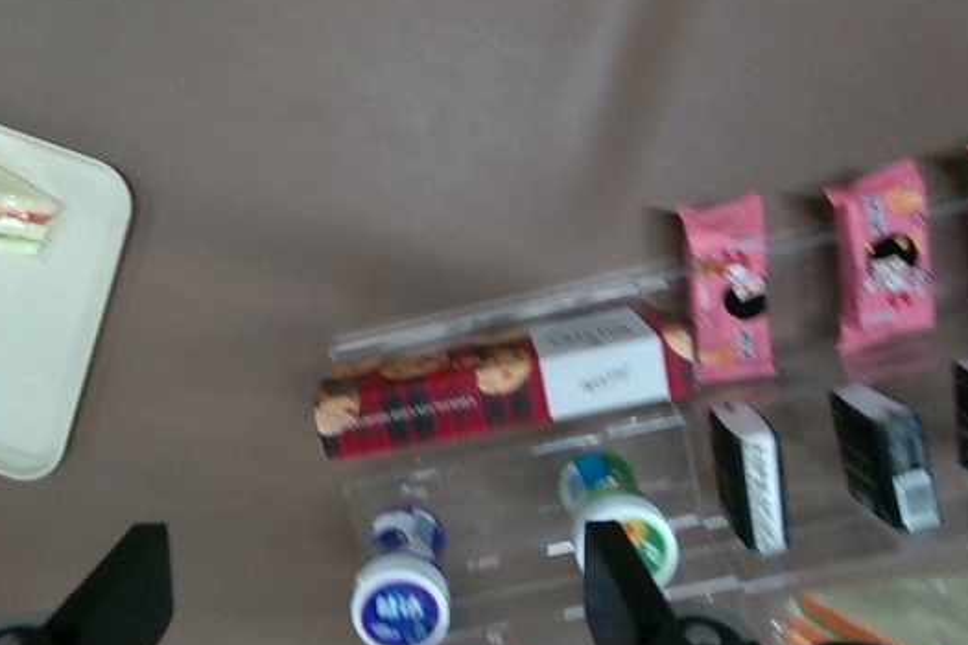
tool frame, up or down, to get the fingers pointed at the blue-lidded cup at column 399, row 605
Move down.

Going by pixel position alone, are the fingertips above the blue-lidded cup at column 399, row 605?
Yes.

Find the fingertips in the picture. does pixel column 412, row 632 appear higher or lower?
In the picture, pixel column 412, row 632 appears lower than the fingertips.

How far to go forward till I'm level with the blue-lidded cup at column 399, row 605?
I'd say 9 inches.

